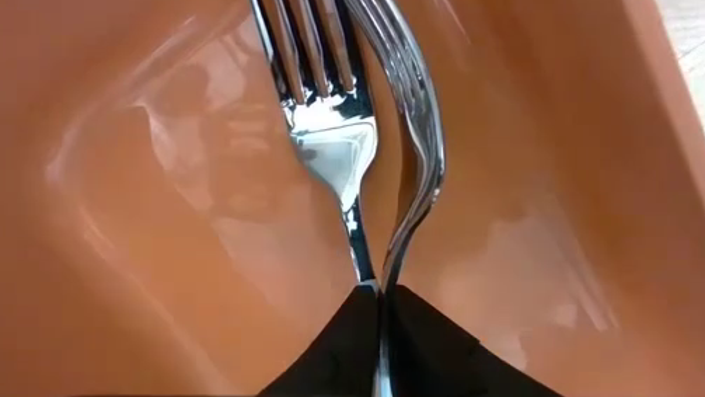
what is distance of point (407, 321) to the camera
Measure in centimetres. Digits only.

8

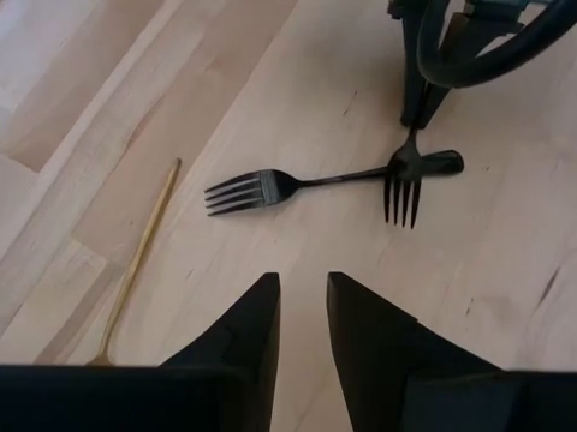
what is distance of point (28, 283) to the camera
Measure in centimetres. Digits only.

25

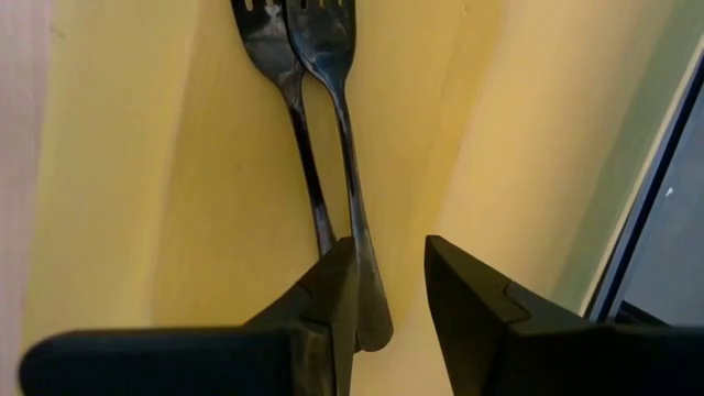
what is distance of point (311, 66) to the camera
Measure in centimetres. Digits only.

12

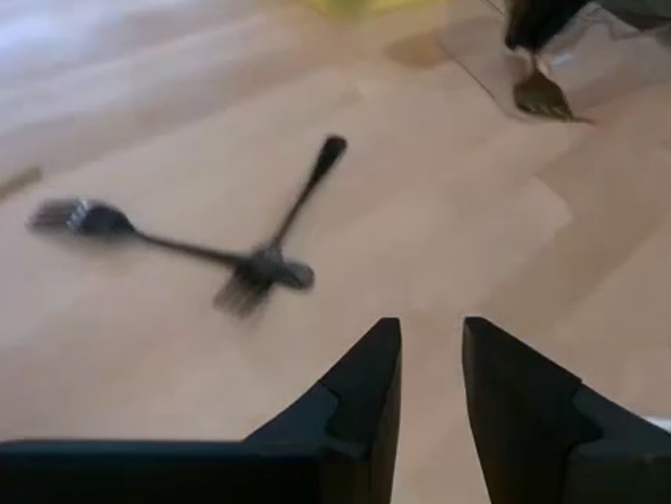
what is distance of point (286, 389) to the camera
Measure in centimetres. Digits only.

28

